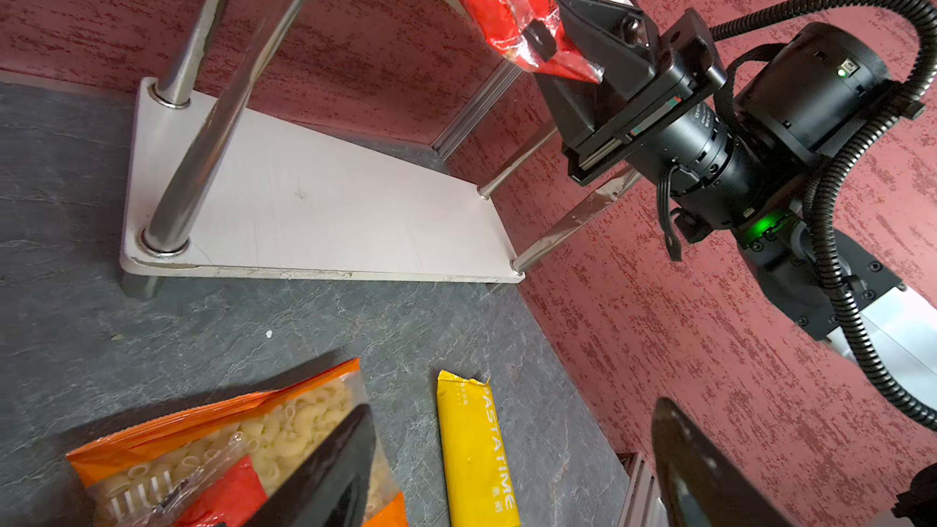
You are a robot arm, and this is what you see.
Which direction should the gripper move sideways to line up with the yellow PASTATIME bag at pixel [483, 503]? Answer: left
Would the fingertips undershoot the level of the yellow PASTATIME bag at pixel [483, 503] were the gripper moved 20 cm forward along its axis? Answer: Nope.
